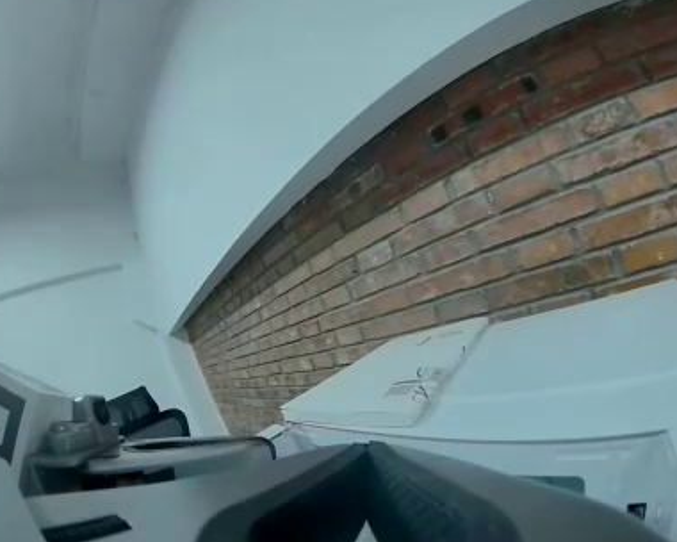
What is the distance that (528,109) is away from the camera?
14.98 inches

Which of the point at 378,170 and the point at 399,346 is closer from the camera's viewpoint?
the point at 399,346

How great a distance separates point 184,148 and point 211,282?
59.3 centimetres

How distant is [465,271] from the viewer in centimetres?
50.9

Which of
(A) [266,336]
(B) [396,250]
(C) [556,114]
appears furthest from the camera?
(A) [266,336]

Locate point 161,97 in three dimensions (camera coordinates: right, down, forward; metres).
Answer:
(-0.985, -0.973, 1.281)

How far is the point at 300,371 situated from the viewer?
990 mm

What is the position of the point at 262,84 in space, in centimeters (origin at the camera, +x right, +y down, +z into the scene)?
(-20.5, -48.7, 64.9)

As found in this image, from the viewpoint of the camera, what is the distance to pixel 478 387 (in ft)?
0.61

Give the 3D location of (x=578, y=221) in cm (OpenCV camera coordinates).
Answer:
(39.6, -9.8, 35.3)

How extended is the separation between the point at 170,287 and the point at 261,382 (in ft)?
2.87

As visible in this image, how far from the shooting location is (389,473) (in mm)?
78

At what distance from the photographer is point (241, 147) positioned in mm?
751

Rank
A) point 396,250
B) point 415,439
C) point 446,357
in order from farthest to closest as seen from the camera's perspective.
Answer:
point 396,250 → point 446,357 → point 415,439

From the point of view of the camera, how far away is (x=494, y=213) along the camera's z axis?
455 millimetres

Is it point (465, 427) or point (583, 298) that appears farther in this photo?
point (583, 298)

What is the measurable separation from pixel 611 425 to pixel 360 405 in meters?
0.19

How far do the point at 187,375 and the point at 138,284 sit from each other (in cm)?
88.3

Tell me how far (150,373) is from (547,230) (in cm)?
263.0

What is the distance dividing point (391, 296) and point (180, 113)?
3.990 ft

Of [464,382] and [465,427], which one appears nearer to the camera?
[465,427]

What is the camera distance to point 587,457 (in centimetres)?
8.2

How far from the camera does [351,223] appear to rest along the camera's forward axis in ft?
2.29
